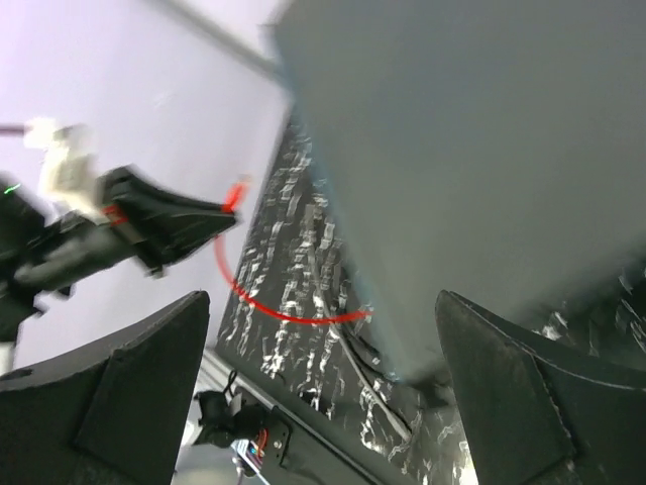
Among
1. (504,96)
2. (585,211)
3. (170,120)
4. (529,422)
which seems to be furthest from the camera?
(170,120)

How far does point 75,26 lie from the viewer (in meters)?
0.744

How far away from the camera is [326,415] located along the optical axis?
665 mm

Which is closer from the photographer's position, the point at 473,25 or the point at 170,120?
the point at 473,25

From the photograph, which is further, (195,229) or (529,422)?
(195,229)

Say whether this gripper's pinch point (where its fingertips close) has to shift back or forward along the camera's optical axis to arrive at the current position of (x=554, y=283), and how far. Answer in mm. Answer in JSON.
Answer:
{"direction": "forward", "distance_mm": 38}

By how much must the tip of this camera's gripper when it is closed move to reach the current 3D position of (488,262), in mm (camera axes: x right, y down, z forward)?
(89, -11, 66)

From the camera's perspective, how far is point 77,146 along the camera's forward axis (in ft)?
1.065

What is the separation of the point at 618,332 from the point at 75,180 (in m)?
0.542

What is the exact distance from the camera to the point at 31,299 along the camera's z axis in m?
0.393

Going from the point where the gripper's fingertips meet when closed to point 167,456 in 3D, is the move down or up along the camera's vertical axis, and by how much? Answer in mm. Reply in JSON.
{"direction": "down", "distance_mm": 39}

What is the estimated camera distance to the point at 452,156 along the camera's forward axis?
245 millimetres

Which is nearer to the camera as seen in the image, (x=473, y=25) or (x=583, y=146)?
(x=583, y=146)

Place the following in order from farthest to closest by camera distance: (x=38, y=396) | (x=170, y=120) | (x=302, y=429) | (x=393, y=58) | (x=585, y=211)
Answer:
(x=170, y=120) > (x=302, y=429) > (x=393, y=58) > (x=585, y=211) > (x=38, y=396)

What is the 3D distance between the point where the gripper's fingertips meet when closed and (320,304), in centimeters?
60.2

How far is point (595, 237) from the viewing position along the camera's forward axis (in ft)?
0.585

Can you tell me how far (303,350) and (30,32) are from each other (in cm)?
75.8

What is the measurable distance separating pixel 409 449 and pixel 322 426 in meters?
0.174

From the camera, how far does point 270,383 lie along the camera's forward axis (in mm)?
792

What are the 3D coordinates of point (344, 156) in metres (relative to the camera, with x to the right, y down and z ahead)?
(0.014, -0.074, 0.322)

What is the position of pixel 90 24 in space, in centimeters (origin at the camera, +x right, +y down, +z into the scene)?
(-45.9, -43.0, 75.8)

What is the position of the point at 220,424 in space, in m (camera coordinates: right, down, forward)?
(-0.187, 0.312, 0.690)

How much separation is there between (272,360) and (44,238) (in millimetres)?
514

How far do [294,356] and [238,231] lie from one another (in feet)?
1.251

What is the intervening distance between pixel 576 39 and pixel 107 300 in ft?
3.032

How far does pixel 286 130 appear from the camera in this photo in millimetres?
994

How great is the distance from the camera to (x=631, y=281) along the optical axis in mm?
414
